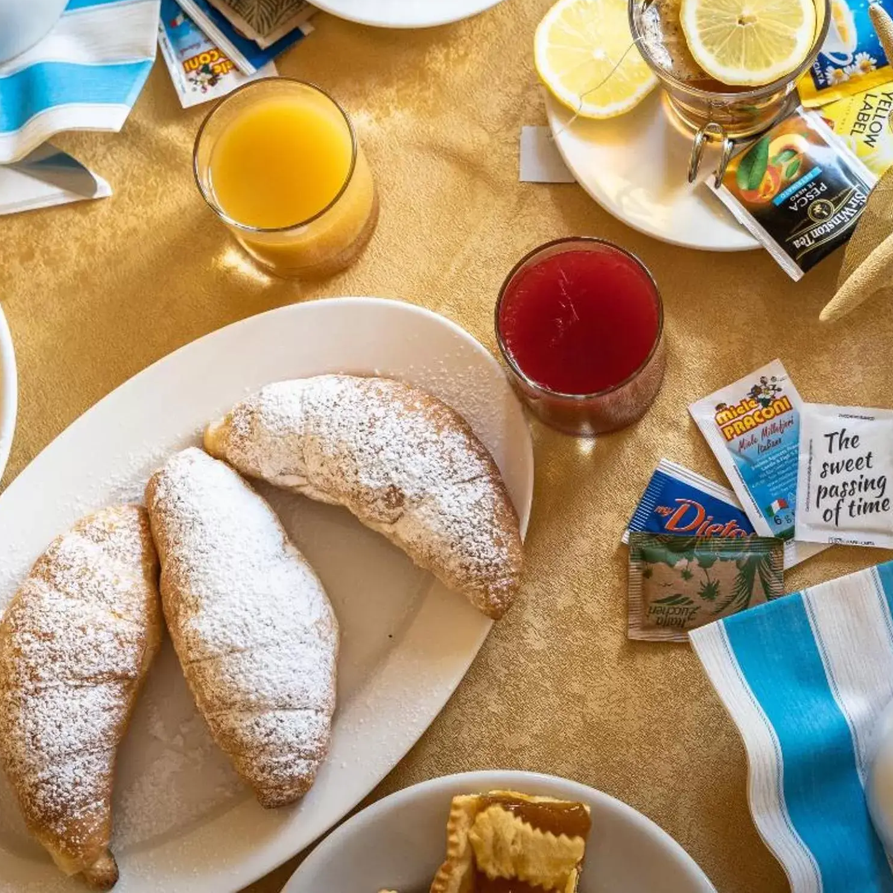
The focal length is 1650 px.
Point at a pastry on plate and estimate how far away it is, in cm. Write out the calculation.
Position in the image: (245, 625)
Endpoints: (189, 448), (304, 794)
Size in the image = sqrt((304 - 189)^2 + (794 - 448)^2) = 365 px
Actual size: about 14.9 cm
Distance from the camera = focal length * actual size / size in the image = 1650 * 14.9 / 365 = 67.4 cm
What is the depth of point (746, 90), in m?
0.677
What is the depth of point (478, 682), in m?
0.696
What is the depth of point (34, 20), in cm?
73.2
